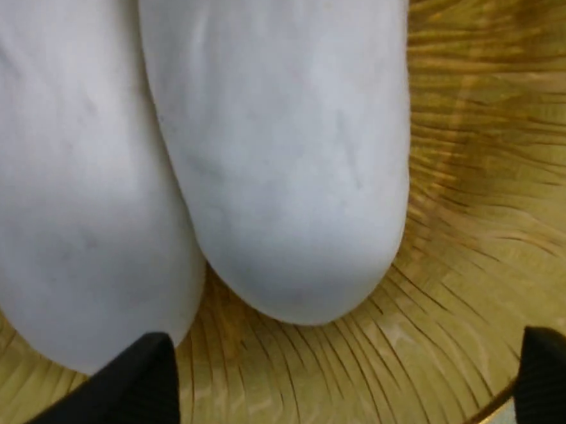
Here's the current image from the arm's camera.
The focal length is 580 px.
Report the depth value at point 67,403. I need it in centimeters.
It's roughly 9.0 cm from the lens.
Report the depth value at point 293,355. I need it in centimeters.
It's roughly 16.0 cm from the lens.
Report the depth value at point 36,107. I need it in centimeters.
It's roughly 11.4 cm from the lens.
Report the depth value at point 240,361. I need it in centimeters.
It's roughly 16.4 cm from the lens.
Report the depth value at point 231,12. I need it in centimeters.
It's roughly 10.2 cm from the lens.
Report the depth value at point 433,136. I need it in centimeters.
It's roughly 15.7 cm from the lens.
